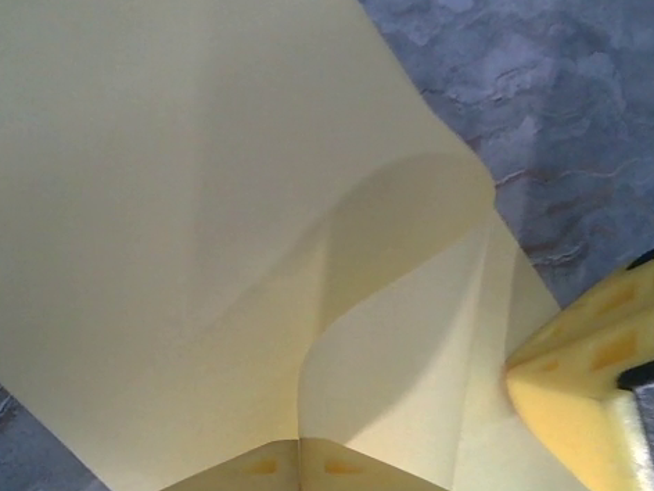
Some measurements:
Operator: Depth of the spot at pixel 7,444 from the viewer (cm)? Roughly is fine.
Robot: 9
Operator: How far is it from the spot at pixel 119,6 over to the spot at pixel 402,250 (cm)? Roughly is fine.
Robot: 7
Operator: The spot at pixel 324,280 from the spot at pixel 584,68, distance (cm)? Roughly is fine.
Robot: 9
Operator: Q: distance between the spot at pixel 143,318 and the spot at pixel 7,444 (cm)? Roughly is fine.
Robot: 3
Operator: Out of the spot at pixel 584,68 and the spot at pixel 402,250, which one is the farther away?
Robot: spot at pixel 584,68
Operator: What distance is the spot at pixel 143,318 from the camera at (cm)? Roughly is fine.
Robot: 10
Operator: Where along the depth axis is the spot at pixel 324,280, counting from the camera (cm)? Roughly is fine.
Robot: 11
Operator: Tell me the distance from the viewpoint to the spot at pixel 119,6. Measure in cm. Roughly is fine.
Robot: 9
